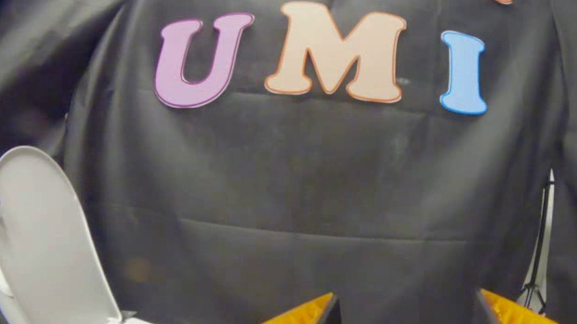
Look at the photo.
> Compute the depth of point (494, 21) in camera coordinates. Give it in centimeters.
76.6 centimeters, roughly.
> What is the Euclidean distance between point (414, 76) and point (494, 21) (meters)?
I get 0.437 meters.
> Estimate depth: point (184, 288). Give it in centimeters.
Depth: 78.8 centimeters.
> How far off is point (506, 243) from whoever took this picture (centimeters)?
Point (506, 243) sits about 69.0 centimeters away.
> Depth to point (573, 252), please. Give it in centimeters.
Somewhere near 55.9 centimeters.
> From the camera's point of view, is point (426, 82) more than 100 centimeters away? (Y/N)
N.
